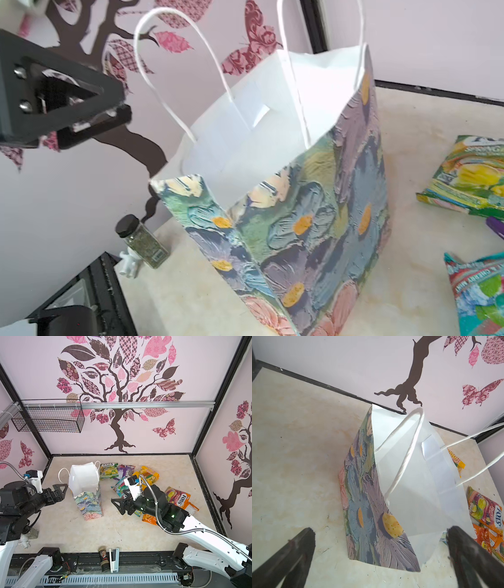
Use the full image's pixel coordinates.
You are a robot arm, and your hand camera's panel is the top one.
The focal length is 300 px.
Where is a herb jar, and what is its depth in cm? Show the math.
Location: (142, 243)
Edges: (121, 219), (161, 264)
Size in the image = √((161 - 121)² + (264 - 219)²) = 60 px
Real size ≈ 11.1 cm
Depth = focal length · real size / size in the image = 300 · 11.1 / 60 = 55.5 cm
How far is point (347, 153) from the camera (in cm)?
25.0
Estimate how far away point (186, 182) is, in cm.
24.0
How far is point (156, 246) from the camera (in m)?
0.58
